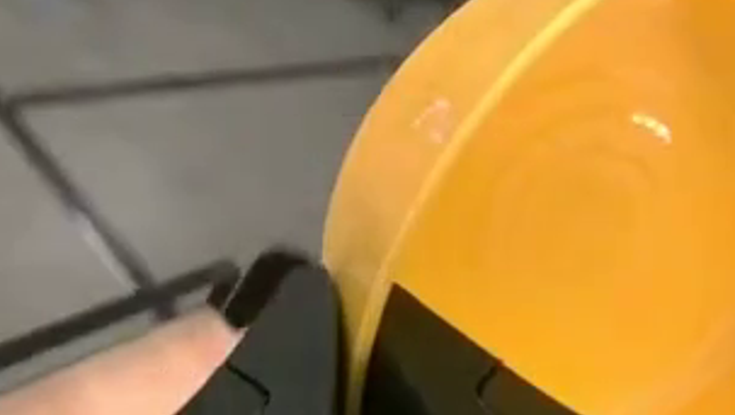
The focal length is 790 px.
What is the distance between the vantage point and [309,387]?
7.1 cm

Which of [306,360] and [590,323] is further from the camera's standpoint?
[590,323]

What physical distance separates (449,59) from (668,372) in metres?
0.09

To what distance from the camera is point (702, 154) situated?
0.15 meters

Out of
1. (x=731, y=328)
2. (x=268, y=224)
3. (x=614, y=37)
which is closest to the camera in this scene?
(x=614, y=37)

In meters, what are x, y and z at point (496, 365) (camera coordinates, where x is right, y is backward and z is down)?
(0.012, -0.078, 0.015)

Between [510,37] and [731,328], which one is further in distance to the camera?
[731,328]

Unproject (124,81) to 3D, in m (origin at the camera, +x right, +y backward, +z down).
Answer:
(-0.756, -2.362, -0.392)

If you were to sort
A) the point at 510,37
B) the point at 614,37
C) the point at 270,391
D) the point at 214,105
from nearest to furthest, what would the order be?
the point at 270,391
the point at 510,37
the point at 614,37
the point at 214,105

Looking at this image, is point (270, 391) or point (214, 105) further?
point (214, 105)

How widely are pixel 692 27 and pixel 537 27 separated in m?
0.06

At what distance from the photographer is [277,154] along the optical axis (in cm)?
253.0

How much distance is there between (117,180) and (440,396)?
2064 millimetres

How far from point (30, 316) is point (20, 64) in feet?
2.98

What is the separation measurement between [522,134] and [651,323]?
0.155 feet

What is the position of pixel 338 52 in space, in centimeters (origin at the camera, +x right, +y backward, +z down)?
(-13.4, -341.1, -67.7)

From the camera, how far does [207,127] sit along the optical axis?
2.44m

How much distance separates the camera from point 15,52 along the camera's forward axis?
215.9cm

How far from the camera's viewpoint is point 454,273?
13.9cm

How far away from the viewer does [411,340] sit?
0.272 feet

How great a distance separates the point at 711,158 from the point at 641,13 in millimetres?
33

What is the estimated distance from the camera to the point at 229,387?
0.231 ft

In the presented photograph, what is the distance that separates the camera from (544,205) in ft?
0.47
